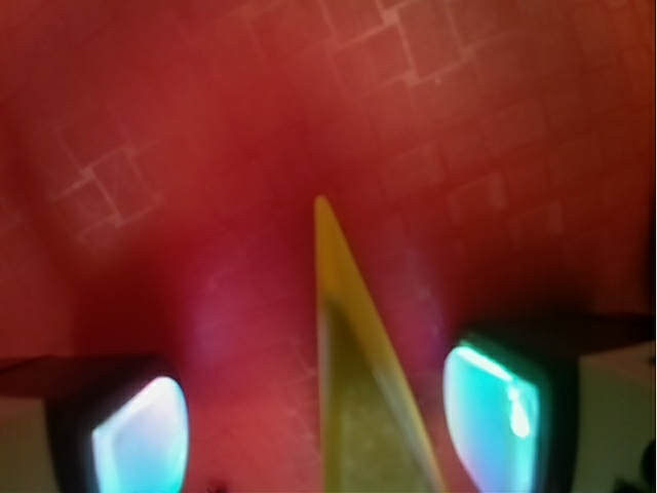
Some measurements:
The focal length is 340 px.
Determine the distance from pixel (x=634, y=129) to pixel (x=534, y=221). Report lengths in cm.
3.0

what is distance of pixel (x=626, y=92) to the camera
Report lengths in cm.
6.2

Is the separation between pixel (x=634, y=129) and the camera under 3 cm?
no

